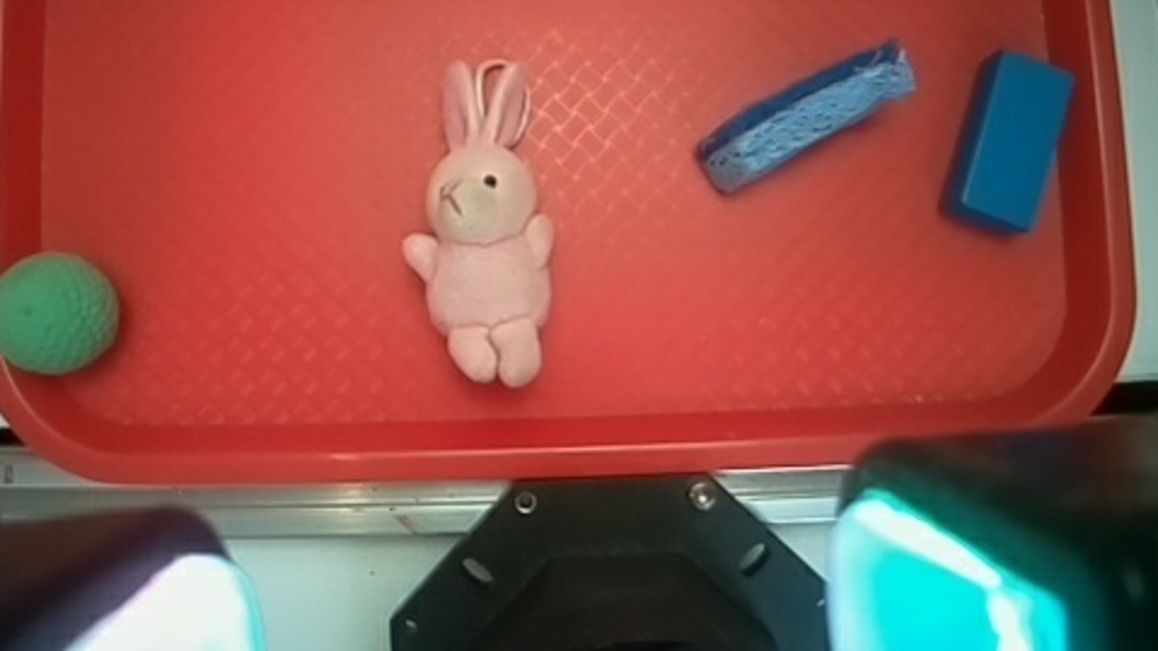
**Tell me how long the block is, end to end. Measure in millimeters.**
Approximately 64 mm

**How wide is the block from the gripper's point of view in millimeters?**
Approximately 33 mm

**From the tray @ (61, 47), how far is the green ball @ (51, 310) in millimeters?**
Approximately 102 mm

**open gripper how much for the sponge in millimeters?**
Approximately 21 mm

